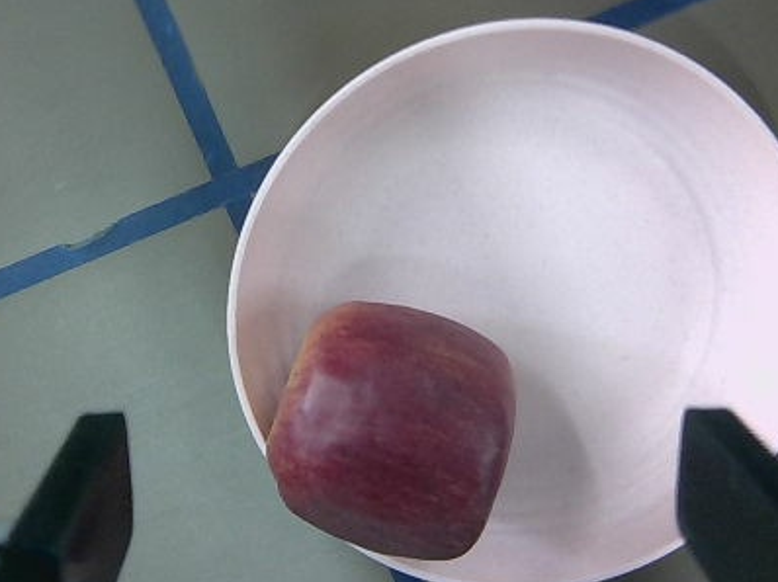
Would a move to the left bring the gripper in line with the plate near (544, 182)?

nope

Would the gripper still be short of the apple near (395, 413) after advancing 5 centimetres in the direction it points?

yep

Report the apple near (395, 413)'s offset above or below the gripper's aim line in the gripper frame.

3.8 centimetres down

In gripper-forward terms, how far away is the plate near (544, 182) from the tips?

16.3 centimetres

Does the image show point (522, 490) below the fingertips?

yep

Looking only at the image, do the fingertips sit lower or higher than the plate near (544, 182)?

lower

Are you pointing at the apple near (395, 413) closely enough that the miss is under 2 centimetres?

nope

